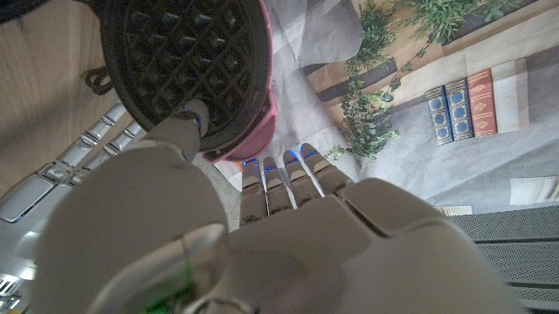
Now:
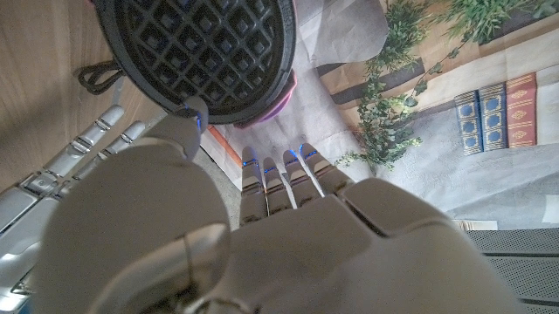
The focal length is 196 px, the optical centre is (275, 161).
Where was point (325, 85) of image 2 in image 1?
[311, 83]
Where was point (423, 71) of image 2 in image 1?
[396, 70]
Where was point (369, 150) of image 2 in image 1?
[354, 143]
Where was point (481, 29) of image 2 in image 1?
[442, 31]
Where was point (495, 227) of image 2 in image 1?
[470, 211]
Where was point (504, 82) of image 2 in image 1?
[465, 78]
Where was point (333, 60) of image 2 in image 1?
[317, 61]
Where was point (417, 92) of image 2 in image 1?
[392, 89]
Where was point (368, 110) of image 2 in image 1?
[350, 106]
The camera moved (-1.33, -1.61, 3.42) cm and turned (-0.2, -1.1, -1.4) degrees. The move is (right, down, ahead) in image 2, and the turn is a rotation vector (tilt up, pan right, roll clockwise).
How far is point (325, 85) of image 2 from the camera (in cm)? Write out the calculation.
In image 1: (311, 83)
Lens distortion: small, but non-square pixels can throw off triangulation
Depth: about 48.2 cm
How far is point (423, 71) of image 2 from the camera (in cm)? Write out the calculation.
In image 1: (396, 70)
Lens distortion: small, but non-square pixels can throw off triangulation
Depth: about 36.1 cm
